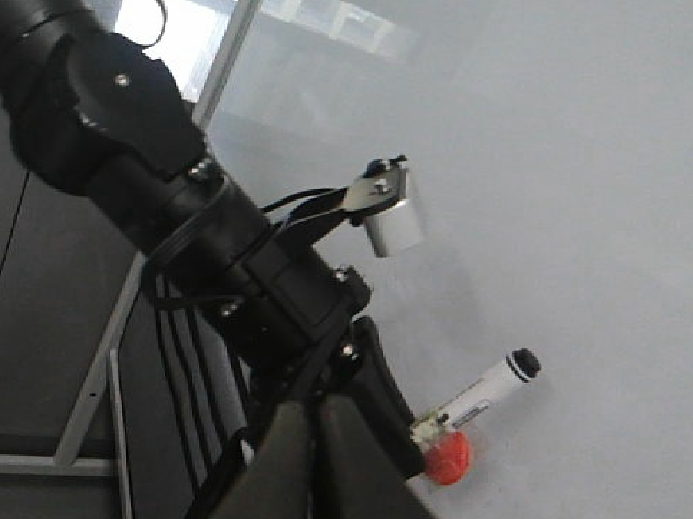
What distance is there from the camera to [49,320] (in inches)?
43.27

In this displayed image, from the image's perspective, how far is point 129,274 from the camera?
107.4 centimetres

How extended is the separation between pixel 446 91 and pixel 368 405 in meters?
0.24

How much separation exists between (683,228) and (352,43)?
36.2 centimetres

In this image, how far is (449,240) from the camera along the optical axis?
0.44 m

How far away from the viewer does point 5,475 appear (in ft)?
4.27

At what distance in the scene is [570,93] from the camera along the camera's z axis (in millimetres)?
379

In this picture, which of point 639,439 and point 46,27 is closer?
point 46,27

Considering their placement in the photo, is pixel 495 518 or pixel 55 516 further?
pixel 55 516

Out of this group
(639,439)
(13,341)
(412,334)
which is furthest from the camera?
(13,341)

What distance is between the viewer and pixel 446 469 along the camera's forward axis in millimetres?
355

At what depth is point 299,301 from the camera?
0.31 metres

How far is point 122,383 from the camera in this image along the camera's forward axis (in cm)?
102.9

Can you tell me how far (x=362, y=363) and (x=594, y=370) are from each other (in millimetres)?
111

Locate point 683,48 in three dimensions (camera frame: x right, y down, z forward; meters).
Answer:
(0.152, -0.096, 0.327)

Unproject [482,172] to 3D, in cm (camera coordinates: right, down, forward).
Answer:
(8.2, -5.2, 42.8)

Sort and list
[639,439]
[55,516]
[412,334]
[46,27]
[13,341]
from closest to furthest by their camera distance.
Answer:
[46,27] < [639,439] < [412,334] < [13,341] < [55,516]

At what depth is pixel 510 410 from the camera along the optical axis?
1.241 ft

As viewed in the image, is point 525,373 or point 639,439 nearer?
point 639,439

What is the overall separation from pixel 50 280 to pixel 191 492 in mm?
483

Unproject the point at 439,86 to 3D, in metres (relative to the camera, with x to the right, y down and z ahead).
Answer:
(0.063, -0.117, 0.480)

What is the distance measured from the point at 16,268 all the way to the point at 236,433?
55.3cm

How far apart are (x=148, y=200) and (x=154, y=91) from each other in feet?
0.16
